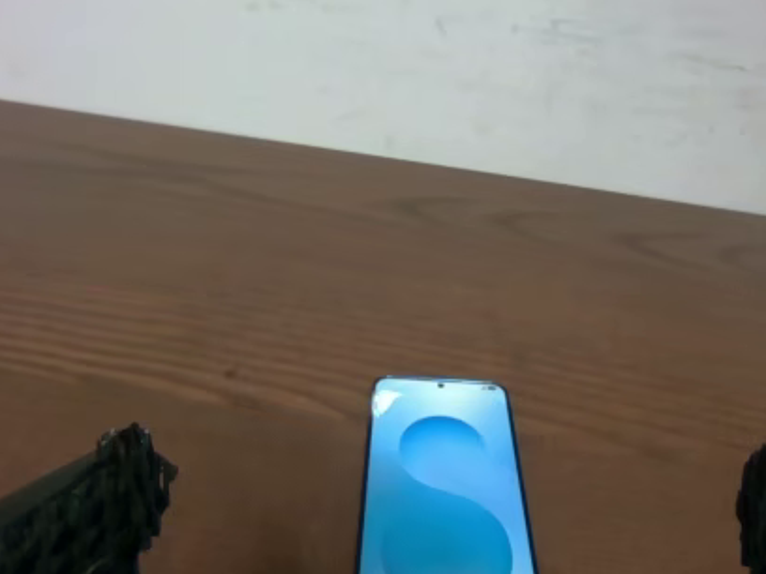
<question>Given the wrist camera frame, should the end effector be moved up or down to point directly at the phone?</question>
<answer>down</answer>
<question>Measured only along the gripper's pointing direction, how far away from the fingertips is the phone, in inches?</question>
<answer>4.6</answer>
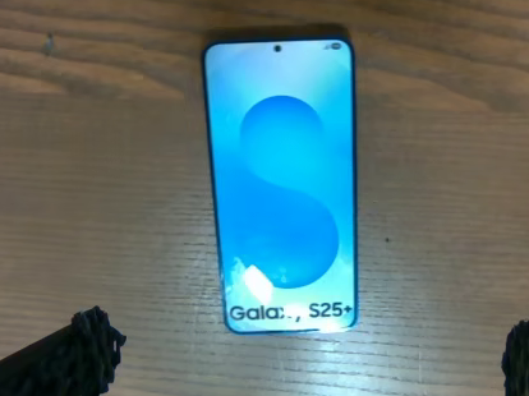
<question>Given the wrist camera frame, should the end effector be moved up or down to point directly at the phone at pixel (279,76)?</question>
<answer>up</answer>
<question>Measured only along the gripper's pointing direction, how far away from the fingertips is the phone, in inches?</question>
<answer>5.5</answer>
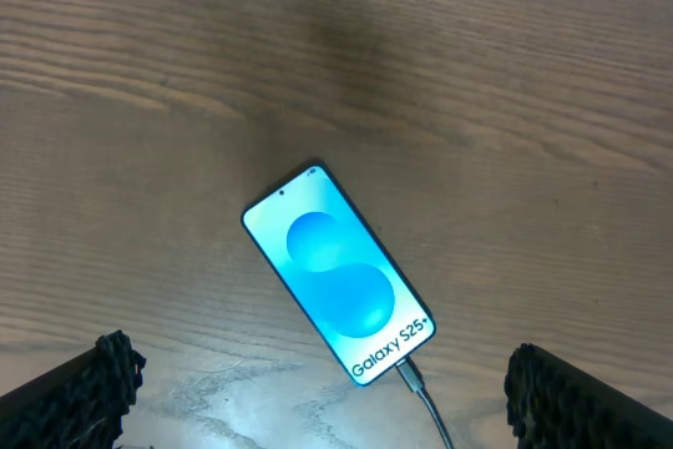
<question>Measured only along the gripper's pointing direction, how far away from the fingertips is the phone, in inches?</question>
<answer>7.3</answer>
